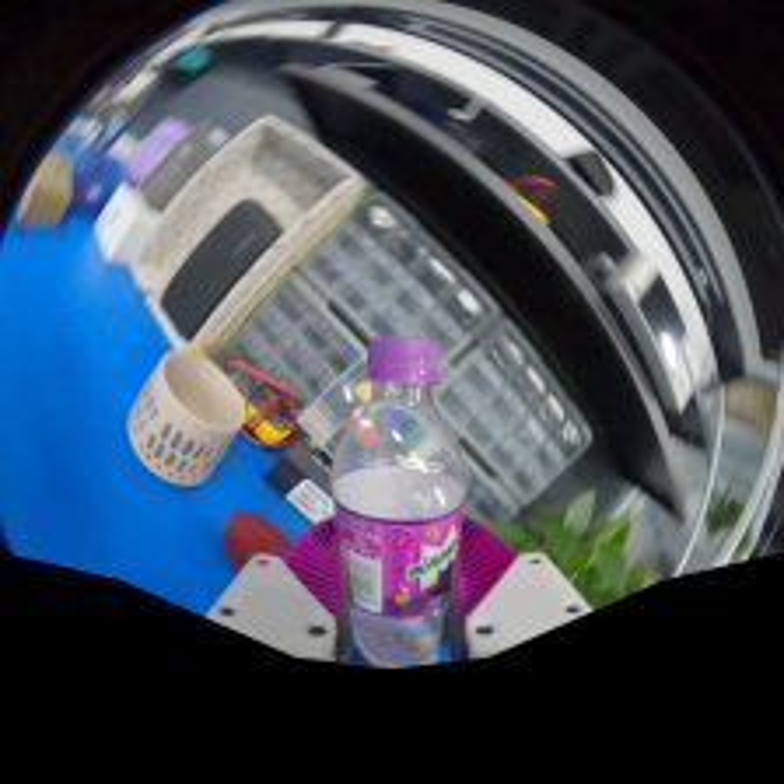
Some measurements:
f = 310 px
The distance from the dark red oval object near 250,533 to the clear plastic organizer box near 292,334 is thirty centimetres.
